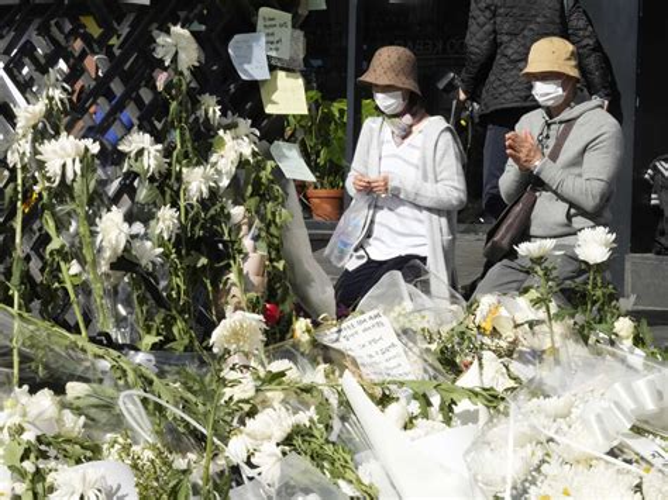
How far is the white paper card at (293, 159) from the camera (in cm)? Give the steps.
Opposite edges: (271, 144), (316, 181)
True size ≈ 14.4 cm
Apparent size = √((316 − 271)² + (181 − 144)²) = 58 px
Focal length ≈ 2090 px
Depth = focal length × true size ÷ apparent size = 2090 × 14.4 ÷ 58 = 518.9 cm
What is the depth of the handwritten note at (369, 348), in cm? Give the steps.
Opposite edges: (317, 333), (424, 373)
True size ≈ 19.5 cm
Apparent size = √((424 − 317)² + (373 − 333)²) = 114 px
Depth = focal length × true size ÷ apparent size = 2090 × 19.5 ÷ 114 = 357.5 cm
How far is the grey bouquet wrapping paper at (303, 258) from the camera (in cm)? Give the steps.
Opposite edges: (283, 179), (334, 317)
True size ≈ 37.3 cm
Apparent size = √((334 − 283)² + (317 − 179)²) = 147 px
Depth = focal length × true size ÷ apparent size = 2090 × 37.3 ÷ 147 = 530.3 cm
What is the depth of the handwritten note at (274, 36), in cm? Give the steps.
Opposite edges: (274, 8), (275, 57)
True size ≈ 11.8 cm
Apparent size = √((275 − 274)² + (57 − 8)²) = 49 px
Depth = focal length × true size ÷ apparent size = 2090 × 11.8 ÷ 49 = 503.3 cm
